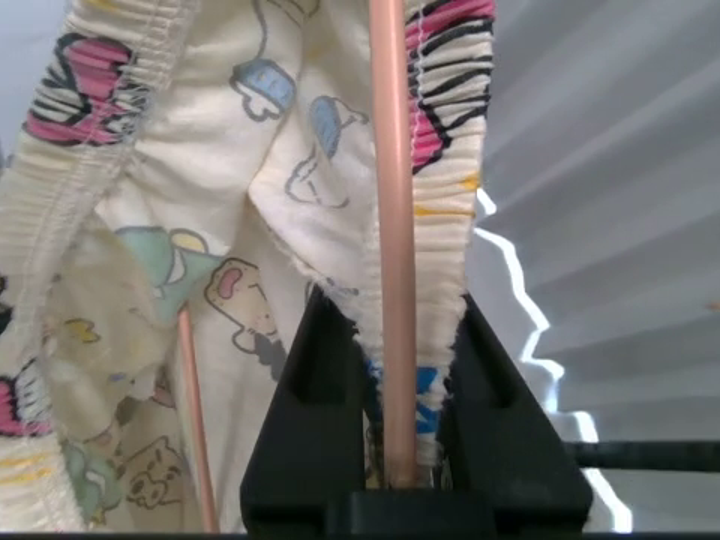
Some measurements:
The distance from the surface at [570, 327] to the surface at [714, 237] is 0.442 meters.
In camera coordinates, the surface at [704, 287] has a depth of 1.098 meters.
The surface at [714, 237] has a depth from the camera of 1.064 meters.
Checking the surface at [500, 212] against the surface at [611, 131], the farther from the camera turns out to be the surface at [500, 212].
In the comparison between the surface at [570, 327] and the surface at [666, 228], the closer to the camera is the surface at [666, 228].
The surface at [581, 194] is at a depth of 1.291 meters.
